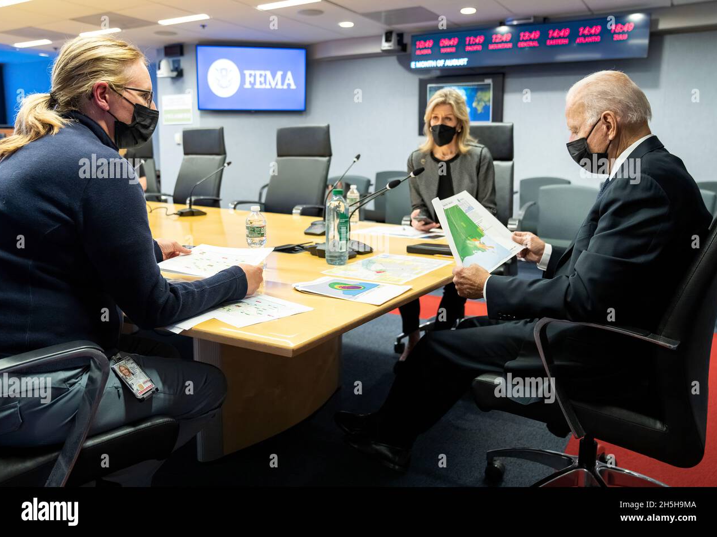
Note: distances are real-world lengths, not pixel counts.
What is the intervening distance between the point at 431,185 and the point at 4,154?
220 cm

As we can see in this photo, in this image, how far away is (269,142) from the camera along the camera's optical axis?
7.07 m

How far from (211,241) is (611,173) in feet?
5.10

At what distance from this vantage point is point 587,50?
491 cm

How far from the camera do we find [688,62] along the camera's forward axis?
479 cm

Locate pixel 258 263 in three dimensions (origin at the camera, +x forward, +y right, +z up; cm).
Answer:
(167, -30, 2)

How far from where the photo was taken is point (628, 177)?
127 centimetres

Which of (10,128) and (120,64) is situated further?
(10,128)

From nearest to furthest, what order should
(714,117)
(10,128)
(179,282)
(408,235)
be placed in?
(179,282)
(408,235)
(714,117)
(10,128)

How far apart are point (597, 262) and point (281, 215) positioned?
7.10 ft

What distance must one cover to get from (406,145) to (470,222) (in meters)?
4.73

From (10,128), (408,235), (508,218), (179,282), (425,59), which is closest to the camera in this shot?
(179,282)

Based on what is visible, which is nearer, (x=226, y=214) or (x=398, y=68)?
(x=226, y=214)

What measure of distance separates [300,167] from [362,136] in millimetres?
2849

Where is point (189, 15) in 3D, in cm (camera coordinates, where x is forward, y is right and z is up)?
(550, -167, 251)

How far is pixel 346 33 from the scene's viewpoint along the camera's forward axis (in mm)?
6133

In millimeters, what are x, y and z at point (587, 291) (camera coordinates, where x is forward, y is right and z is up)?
(1266, 522, -53)

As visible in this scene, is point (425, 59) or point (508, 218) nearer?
point (508, 218)

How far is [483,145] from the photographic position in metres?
3.16

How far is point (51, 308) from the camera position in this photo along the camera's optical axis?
3.69 feet

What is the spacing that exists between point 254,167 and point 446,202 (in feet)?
19.0

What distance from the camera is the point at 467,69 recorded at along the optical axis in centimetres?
574

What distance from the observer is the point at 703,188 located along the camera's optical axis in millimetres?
4678
